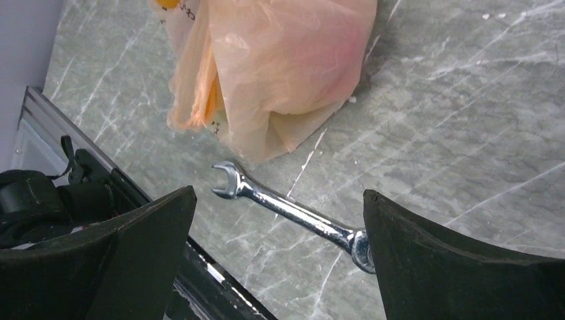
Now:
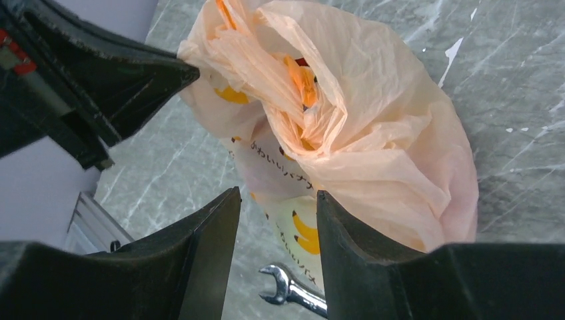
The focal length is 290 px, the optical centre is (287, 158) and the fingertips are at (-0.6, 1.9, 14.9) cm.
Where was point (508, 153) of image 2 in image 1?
[478, 42]
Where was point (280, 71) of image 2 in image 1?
out of view
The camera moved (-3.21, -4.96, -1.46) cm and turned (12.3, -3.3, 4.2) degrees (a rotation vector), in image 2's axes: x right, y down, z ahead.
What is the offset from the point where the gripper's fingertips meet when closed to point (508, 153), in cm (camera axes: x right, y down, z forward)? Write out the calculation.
Match in image 1: (478, 42)
Lens distortion: small
Corrected for the turn = (478, 42) rotated by (-12.3, 3.3, -4.2) degrees = (483, 93)
Disparity in y = 93 - 153 = -60 px
Pixels from centre = 93 - 158 = -65 px
Depth = (focal length · move down - pixels from centre · move ahead) / disparity = (290 · (-4.96) - (-65) · (-1.46)) / (-60) = (-1438.4 - 94.9) / (-60) = -1533.3 / (-60) = 25.6 cm
Right of the camera ≈ 19.7 cm
Down from the camera ≈ -0.5 cm
Offset = (right, down, depth) - fingertips = (19.7, -0.5, 25.6) - (-0.6, 1.9, 14.9) = (20.3, -2.4, 10.7) cm
Would the fingertips close on that exact spot? no
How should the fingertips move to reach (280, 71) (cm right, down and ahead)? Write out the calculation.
Match in image 1: out of view, so can't triangulate
Estimated depth ≈ 17.1 cm
Right of the camera = (x - centre x) · depth / focal length = (280 - 287) · 17.1 / 290 = -0.4 cm
Down from the camera = (y - centre y) · depth / focal length = (71 - 158) · 17.1 / 290 = -5.1 cm
Offset = (right, down, depth) - fingertips = (-0.4, -5.1, 17.1) - (-0.6, 1.9, 14.9) = (0.2, -7.0, 2.2) cm
Would the fingertips close on that exact spot? no
